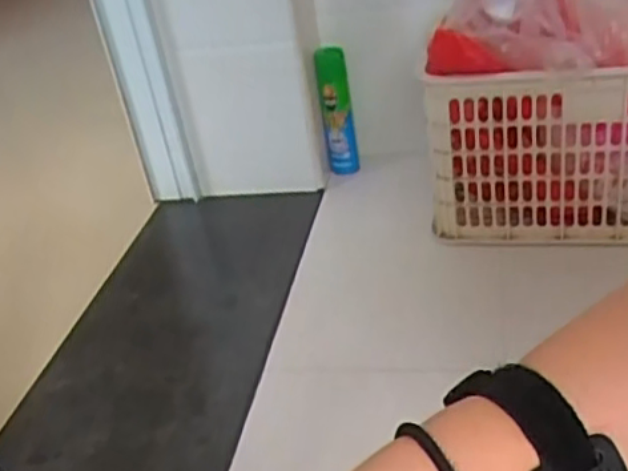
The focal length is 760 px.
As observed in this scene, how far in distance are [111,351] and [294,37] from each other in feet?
1.720

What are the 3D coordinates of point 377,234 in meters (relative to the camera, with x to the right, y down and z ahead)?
(0.097, -0.001, 1.164)

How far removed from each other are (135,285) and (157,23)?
0.405 metres

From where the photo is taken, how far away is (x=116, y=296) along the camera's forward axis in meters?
1.136

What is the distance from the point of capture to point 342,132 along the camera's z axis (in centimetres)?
132.2

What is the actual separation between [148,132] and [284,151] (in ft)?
0.765

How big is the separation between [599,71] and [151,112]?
71.2 centimetres

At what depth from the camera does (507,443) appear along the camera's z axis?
266mm

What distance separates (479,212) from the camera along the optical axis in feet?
3.627

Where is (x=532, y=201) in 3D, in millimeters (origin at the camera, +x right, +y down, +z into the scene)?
(321, -50, 1104)

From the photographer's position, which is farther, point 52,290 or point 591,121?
point 52,290

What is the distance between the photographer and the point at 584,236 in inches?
42.71

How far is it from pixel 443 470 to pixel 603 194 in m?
0.891

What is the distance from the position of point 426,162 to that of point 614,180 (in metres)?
0.264

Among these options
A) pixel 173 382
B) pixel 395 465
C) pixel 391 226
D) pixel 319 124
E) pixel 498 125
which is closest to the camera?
pixel 395 465

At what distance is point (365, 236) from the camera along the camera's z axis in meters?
1.170

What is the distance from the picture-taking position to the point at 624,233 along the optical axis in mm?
1072

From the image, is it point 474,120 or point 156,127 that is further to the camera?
point 156,127

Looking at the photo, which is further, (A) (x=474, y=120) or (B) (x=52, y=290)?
(B) (x=52, y=290)

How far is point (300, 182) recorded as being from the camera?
52.72 inches

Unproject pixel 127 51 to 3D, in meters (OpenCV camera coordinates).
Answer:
(-0.295, -0.292, 1.213)

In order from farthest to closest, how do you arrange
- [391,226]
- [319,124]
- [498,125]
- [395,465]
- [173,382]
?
[319,124], [391,226], [498,125], [173,382], [395,465]

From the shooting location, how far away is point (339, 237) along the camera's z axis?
118.3 centimetres
